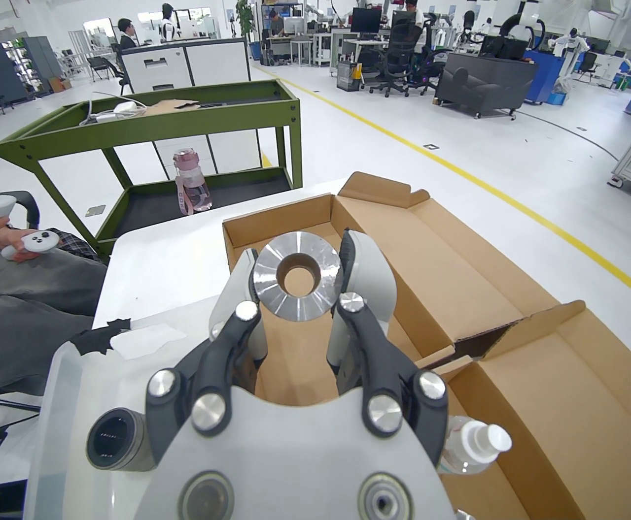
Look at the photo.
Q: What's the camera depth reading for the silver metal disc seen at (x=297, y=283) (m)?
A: approximately 0.387 m
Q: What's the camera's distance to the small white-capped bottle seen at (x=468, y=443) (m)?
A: approximately 0.147 m
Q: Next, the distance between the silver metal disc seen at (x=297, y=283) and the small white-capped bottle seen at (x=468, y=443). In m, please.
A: approximately 0.281 m
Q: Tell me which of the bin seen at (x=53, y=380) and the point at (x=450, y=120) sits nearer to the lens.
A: the bin seen at (x=53, y=380)
